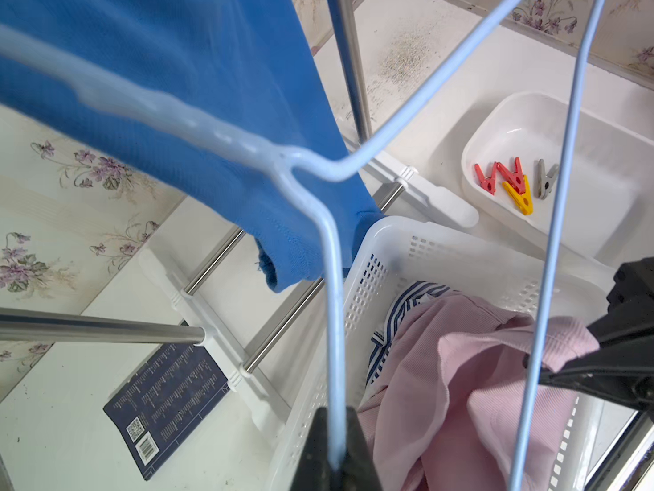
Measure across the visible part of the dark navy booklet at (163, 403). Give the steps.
Actual size ≈ 13.2 cm
Edges: (133, 376), (193, 430)
Size in the image = √((193 − 133)² + (430 − 376)²) = 81 px
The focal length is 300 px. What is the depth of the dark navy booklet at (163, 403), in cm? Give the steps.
Distance from the camera = focal length × actual size ÷ size in the image = 300 × 13.2 ÷ 81 = 48.9 cm
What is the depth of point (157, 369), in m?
0.482
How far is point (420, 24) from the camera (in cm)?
56.3
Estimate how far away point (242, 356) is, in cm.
44.4
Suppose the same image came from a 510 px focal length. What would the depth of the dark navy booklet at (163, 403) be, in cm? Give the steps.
Distance from the camera = focal length × actual size ÷ size in the image = 510 × 13.2 ÷ 81 = 83.1 cm
